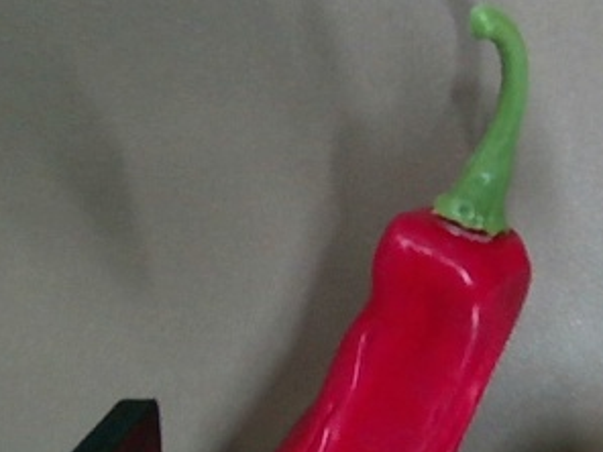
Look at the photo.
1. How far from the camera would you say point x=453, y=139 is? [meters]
About 0.191 meters
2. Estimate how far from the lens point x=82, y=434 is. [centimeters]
About 21.8 centimeters
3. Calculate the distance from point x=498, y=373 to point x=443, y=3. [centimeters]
About 9.6 centimeters
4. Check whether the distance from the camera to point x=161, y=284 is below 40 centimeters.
Yes
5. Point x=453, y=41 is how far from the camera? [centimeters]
About 18.5 centimeters
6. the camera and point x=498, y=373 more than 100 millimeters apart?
Yes
